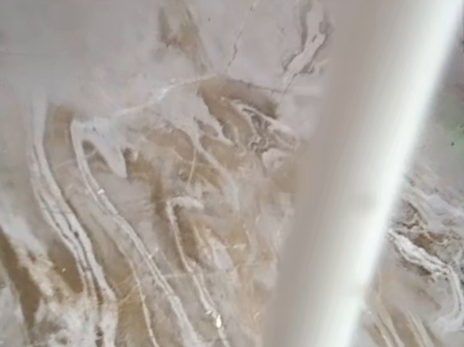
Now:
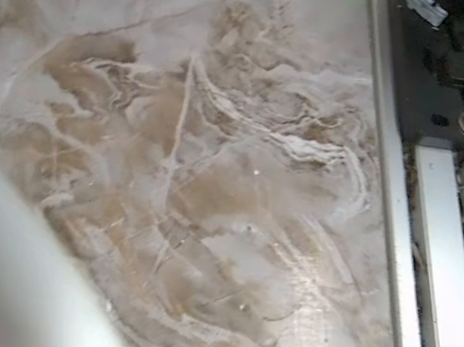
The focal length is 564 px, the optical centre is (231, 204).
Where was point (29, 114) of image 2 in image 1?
[177, 121]
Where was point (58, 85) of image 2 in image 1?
[207, 109]
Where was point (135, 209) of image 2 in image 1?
[258, 241]
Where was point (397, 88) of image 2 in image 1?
out of view
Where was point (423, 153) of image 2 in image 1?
out of view
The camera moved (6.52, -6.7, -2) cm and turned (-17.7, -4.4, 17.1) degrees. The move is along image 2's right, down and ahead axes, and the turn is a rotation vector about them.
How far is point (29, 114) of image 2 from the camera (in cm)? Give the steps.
In image 1: (177, 121)
Lens distortion: small, but non-square pixels can throw off triangulation
Estimated depth ≈ 25.7 cm
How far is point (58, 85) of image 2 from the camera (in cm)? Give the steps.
In image 1: (207, 109)
Lens distortion: small, but non-square pixels can throw off triangulation
Estimated depth ≈ 26.5 cm
